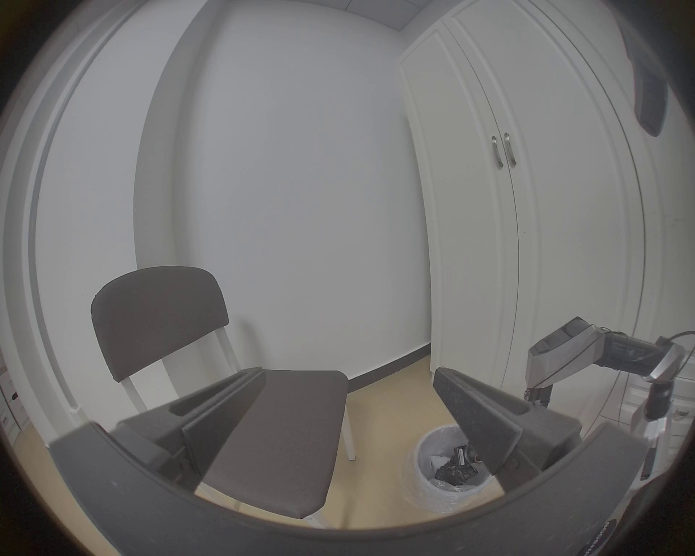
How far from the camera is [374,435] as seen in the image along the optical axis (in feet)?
2.14

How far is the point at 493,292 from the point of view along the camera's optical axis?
0.56 metres

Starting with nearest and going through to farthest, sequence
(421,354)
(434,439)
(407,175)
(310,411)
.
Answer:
(310,411), (434,439), (407,175), (421,354)

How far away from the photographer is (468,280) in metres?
0.65

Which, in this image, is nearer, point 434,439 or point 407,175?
point 434,439

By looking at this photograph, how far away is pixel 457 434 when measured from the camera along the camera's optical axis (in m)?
0.40

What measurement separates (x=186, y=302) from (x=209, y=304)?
84 millimetres

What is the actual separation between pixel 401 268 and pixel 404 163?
0.62 m

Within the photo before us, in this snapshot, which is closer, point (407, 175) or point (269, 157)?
point (269, 157)

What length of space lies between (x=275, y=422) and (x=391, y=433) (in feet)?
1.97

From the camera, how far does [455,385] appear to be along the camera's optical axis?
0.210 ft

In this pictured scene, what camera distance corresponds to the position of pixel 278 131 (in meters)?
0.67

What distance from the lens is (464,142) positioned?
1.693ft

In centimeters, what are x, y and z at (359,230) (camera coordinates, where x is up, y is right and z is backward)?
(23.0, 5.9, -88.2)

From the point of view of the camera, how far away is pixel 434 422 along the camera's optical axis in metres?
0.66

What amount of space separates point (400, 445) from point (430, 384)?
15.77 inches

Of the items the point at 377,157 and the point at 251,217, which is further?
the point at 377,157

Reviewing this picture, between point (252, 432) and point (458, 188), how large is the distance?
95.9 centimetres

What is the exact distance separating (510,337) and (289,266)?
2.940ft

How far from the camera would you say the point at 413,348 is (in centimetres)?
112.4

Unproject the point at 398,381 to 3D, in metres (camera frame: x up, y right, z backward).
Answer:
(-0.610, 0.305, -0.992)

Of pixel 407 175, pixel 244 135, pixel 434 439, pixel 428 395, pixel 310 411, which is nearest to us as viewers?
pixel 310 411

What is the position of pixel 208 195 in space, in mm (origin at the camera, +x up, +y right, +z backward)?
(330, -553, -599)
